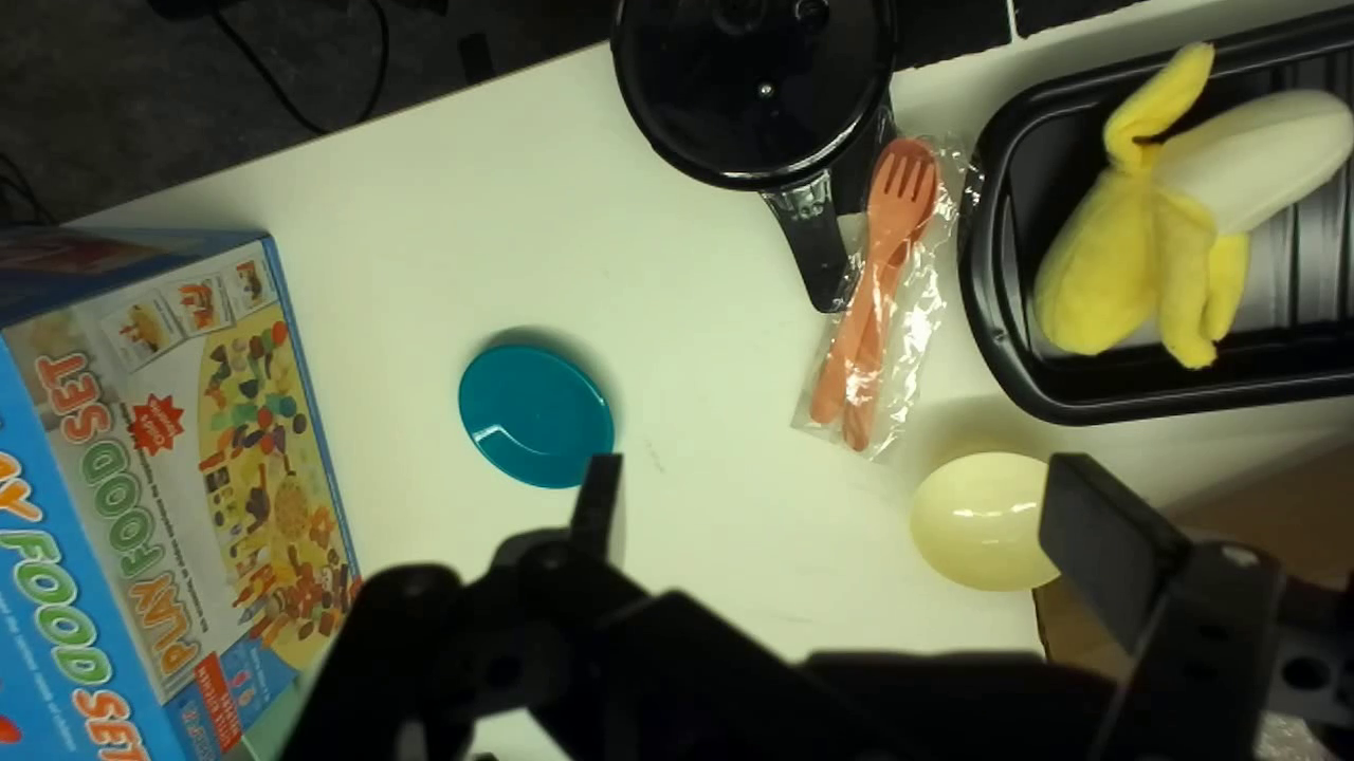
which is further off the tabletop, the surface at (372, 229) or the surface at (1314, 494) The surface at (1314, 494) is higher.
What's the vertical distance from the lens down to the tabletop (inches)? It's 14.9 in up.
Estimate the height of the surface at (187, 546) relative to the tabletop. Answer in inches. Its height is 4.7 in.
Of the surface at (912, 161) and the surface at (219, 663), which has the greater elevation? It's the surface at (219, 663).
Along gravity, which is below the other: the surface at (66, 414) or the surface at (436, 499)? The surface at (436, 499) is lower.
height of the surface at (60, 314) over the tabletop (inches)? It's 5.3 in up.
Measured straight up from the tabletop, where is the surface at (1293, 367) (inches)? Its height is 0.7 in.
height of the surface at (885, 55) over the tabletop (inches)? It's 0.8 in up.
